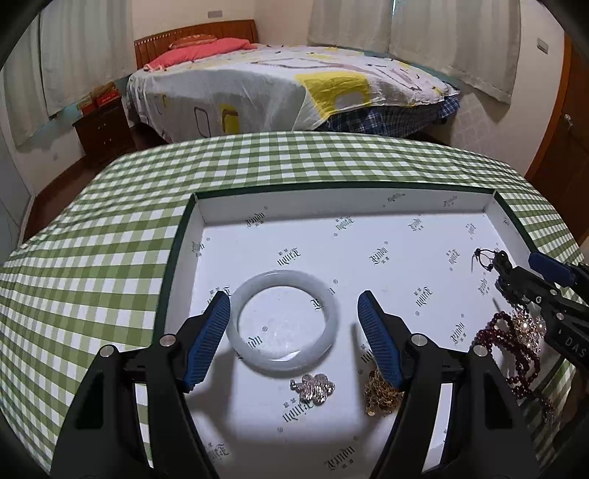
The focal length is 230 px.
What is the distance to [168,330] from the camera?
10.9 cm

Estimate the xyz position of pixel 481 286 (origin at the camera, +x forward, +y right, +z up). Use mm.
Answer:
(149, 168, -44)

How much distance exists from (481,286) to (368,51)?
1.827 m

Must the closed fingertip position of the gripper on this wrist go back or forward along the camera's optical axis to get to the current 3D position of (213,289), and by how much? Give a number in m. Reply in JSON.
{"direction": "forward", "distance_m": 0.022}

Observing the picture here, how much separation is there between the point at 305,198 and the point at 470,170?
1.172 feet

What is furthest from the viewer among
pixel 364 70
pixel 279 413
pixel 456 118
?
pixel 456 118

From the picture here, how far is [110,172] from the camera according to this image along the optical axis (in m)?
0.301

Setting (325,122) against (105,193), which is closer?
(105,193)

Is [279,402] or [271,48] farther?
[271,48]

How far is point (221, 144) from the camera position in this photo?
1.095 ft

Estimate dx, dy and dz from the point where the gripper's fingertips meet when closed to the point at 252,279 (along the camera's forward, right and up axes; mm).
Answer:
(27, -30, 5)

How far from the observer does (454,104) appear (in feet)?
3.015

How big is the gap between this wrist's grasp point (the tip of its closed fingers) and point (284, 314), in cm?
2.1

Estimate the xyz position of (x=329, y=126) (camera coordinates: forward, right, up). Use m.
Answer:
(0.380, 0.063, 0.204)

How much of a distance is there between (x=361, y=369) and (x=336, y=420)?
36 millimetres

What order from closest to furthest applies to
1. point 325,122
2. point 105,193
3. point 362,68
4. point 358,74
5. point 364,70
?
point 105,193 → point 325,122 → point 358,74 → point 364,70 → point 362,68

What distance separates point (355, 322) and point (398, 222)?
108mm

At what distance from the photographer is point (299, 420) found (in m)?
0.098

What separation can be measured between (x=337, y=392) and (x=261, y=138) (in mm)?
354

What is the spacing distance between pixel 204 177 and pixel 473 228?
1.085 ft

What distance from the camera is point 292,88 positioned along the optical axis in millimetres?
338

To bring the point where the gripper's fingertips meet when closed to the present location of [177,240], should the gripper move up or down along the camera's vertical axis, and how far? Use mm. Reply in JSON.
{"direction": "up", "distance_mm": 33}

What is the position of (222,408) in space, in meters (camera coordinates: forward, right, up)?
(0.101, -0.043, -0.100)

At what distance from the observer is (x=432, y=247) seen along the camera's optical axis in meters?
0.179

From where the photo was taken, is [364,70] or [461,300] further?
[364,70]

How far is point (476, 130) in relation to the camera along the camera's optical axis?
1059 millimetres

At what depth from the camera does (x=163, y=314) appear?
0.358 feet
